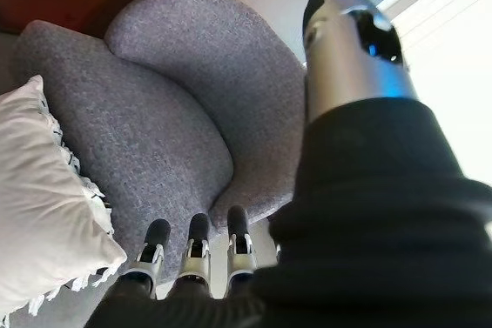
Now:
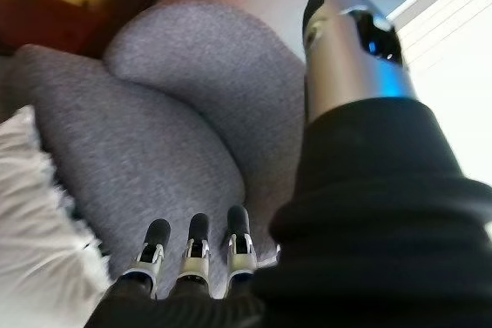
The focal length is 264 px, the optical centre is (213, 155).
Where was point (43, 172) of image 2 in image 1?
[55, 133]
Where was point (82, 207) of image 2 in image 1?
[87, 167]
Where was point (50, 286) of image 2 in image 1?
[65, 224]
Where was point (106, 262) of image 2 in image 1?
[110, 213]
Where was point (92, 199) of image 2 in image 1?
[98, 159]
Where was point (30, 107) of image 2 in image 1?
[41, 77]
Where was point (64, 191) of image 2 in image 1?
[71, 152]
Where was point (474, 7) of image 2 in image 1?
[452, 5]
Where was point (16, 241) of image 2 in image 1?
[35, 186]
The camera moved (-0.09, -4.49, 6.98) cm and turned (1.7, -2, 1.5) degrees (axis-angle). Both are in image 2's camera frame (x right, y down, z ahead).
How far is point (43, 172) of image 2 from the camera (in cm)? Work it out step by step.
In image 1: (55, 133)
Lens distortion: small
Corrected for the turn = (55, 133) rotated by (-1.7, 2, -1.5) degrees = (67, 145)
Parallax in y = 145 - 172 = -27 px
Pixels from centre = 145 - 155 = -10 px
Depth = (focal length · move down - pixels from centre · move ahead) / parallax = (264 · (-4.49) - (-10) · 6.98) / (-27) = (-1185.36 - (-69.8)) / (-27) = -1115.56 / (-27) = 41.3 cm
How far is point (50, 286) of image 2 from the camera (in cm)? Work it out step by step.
In image 1: (65, 224)
Lens distortion: small
Corrected for the turn = (65, 224) rotated by (-1.7, 2, -1.5) degrees = (78, 235)
Parallax in y = 235 - 286 = -51 px
Pixels from centre = 235 - 155 = 80 px
Depth = (focal length · move down - pixels from centre · move ahead) / parallax = (264 · (-4.49) - 80 · 6.98) / (-51) = (-1185.36 - 558.4) / (-51) = -1743.76 / (-51) = 34.2 cm
